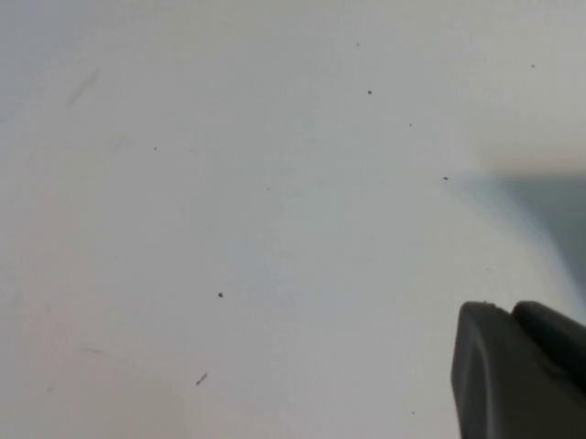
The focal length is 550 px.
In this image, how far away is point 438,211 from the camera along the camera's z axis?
32.4 cm

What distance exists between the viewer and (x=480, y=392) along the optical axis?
0.069 m

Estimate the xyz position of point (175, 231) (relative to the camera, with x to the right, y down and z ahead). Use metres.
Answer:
(-0.069, 0.003, 0.333)

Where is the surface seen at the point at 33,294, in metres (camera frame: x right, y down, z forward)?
(-0.142, 0.038, 0.309)

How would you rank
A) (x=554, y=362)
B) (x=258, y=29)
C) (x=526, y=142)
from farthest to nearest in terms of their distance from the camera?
1. (x=258, y=29)
2. (x=526, y=142)
3. (x=554, y=362)

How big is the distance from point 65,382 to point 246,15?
1.232 ft

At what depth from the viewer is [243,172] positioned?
367mm

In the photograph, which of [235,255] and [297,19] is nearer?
[235,255]

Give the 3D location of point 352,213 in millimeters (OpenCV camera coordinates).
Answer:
(37, -8, 329)

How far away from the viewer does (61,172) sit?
0.385m

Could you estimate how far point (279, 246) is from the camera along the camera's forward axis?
0.316 meters

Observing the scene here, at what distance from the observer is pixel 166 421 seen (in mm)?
250

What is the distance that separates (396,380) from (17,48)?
18.11 inches

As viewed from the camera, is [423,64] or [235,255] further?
[423,64]

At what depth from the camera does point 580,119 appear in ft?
1.226

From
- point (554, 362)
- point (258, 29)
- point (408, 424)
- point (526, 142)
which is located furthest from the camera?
point (258, 29)

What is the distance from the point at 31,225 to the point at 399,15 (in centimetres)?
35.1

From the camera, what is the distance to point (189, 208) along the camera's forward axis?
0.347 m

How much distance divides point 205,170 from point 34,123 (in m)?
0.157

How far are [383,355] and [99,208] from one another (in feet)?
0.668

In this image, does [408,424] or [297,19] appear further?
[297,19]

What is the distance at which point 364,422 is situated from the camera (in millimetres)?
240

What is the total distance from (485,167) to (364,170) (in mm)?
74
